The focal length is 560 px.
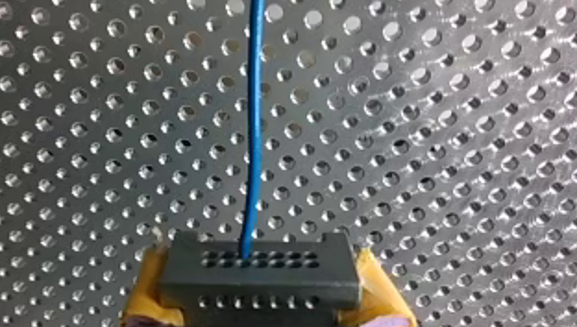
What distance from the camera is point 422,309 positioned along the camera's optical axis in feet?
1.180

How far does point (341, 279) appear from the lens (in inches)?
4.59

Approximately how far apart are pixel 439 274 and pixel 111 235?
0.205m

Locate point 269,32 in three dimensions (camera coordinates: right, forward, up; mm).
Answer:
(-10, 289, 67)

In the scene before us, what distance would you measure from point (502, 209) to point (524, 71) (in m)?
0.080

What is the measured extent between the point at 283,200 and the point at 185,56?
0.100 meters

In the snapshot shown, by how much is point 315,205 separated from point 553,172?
13.2cm

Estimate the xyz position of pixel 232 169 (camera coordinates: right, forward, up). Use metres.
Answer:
(-0.033, 0.325, -0.003)

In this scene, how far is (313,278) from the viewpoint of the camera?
4.59 inches

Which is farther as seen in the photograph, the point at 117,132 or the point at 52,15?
the point at 117,132

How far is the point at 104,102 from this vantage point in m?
0.305

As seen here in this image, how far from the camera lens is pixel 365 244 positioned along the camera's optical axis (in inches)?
13.43

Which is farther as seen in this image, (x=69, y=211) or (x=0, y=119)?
(x=69, y=211)

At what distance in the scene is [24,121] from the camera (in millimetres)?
311

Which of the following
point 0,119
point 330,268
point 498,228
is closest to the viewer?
point 330,268

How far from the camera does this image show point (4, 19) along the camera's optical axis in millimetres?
288

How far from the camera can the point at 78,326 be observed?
372mm
